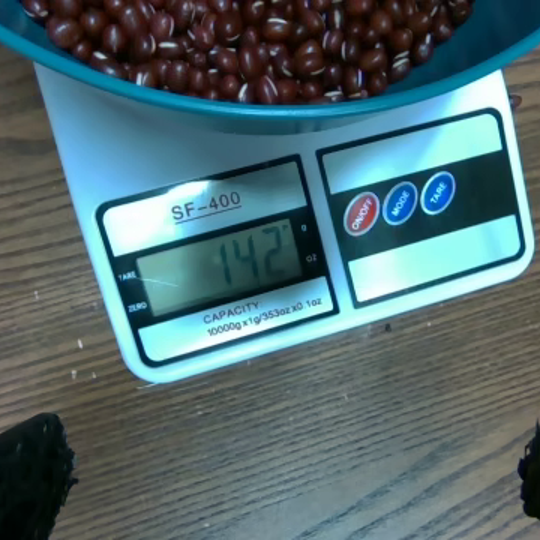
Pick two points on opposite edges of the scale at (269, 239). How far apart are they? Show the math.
Physical span ≈ 15.1 cm
Opposite edges: (82, 230), (509, 109)
Span in the image = sqrt((509 - 82)^2 + (230 - 109)^2) = 444 px
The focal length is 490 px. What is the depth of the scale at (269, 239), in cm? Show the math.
Distance = focal length * physical span / span in the image = 490 * 15.1 / 444 = 16.7 cm
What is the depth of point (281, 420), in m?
0.181
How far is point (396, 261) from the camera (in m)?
0.171
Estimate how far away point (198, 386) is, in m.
0.177
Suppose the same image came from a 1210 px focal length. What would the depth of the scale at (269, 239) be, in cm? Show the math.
Distance = focal length * physical span / span in the image = 1210 * 15.1 / 444 = 41.2 cm
